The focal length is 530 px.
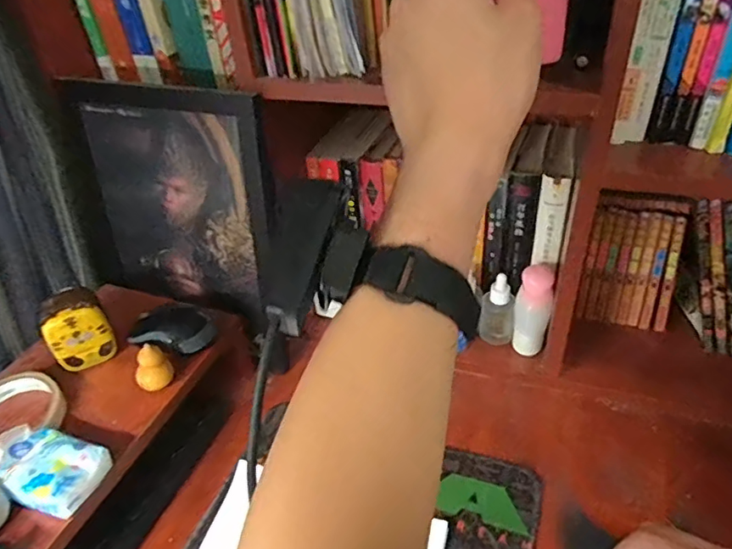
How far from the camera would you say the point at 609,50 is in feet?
1.251

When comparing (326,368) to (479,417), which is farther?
(479,417)

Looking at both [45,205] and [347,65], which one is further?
[45,205]

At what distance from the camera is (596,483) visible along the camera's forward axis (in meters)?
0.520

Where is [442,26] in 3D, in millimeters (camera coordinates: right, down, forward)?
(40, -129, 275)

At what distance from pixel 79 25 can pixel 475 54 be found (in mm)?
497

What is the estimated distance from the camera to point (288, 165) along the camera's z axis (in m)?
0.604

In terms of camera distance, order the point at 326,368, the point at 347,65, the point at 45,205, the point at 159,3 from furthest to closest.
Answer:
1. the point at 45,205
2. the point at 159,3
3. the point at 347,65
4. the point at 326,368

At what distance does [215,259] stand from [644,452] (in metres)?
0.499

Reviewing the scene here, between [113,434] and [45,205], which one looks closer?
[113,434]

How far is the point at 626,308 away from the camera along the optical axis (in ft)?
2.082

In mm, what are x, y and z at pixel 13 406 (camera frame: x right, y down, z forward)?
(-334, 125, 505)

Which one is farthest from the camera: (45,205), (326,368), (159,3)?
(45,205)

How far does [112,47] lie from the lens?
0.584m

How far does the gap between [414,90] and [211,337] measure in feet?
1.229

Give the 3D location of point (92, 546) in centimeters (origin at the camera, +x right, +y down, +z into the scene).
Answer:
(-26.0, 25.9, 50.7)

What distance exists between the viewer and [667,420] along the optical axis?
1.845 ft

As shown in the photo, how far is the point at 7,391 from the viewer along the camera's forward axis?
513mm

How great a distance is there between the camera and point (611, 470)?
1.736 ft

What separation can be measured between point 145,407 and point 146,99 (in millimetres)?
298

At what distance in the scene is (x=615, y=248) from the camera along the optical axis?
586 millimetres

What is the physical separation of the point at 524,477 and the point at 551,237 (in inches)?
9.72

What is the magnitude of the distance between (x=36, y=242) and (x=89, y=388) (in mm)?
182
